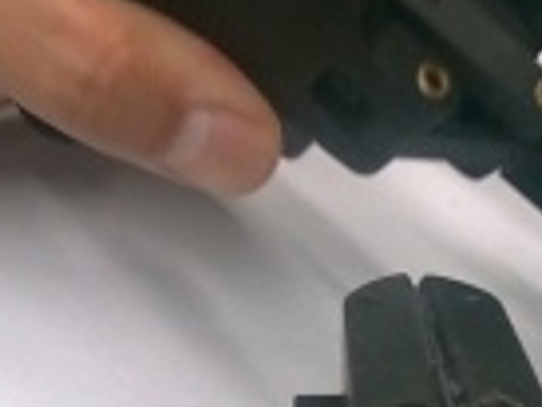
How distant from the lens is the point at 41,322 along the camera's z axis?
0.175 meters

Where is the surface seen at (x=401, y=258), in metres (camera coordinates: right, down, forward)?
(0.030, 0.013, 0.192)

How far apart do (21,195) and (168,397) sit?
66mm

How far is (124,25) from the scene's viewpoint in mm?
117

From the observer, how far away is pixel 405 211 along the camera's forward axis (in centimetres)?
20.3

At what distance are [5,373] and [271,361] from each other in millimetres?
51

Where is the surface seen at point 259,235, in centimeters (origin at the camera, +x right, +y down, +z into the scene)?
(-0.2, 0.7, 19.6)

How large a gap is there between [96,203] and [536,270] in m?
0.101

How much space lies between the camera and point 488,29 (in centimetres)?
12.4

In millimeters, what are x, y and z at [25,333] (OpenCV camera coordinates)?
(-48, 26, 173)

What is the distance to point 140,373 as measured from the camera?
6.56 inches

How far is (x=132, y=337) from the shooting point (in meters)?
0.173

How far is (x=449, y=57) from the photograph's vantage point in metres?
0.119

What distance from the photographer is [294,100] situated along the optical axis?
12.1 centimetres

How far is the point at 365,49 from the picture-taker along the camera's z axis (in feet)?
0.377

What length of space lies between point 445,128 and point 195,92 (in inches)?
1.45
